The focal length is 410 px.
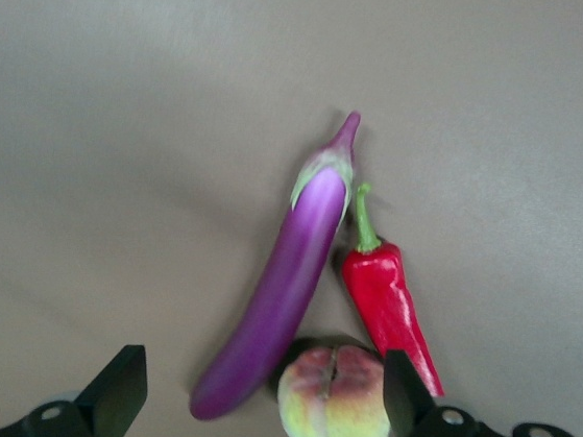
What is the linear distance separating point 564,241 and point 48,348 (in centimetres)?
40.8

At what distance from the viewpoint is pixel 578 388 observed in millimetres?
298

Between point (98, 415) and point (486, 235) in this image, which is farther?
point (486, 235)

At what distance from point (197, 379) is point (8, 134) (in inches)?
9.44

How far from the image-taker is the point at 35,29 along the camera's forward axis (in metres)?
0.29

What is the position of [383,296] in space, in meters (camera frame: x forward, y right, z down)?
(0.269, 0.061, 0.052)

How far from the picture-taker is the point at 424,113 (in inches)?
10.80

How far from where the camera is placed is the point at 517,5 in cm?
25.7

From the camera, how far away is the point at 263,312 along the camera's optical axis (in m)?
0.27

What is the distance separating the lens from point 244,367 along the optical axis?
0.28 m

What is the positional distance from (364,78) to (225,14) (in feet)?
0.34

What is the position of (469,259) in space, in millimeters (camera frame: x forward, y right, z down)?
(289, 128, 29)

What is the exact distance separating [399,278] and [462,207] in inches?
2.75

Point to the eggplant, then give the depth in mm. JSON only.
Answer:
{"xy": [286, 277], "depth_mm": 268}

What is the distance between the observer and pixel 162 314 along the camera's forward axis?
319 millimetres

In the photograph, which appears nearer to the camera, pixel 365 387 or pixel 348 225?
pixel 365 387

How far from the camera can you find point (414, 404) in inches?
4.49

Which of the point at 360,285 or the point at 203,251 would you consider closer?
the point at 360,285
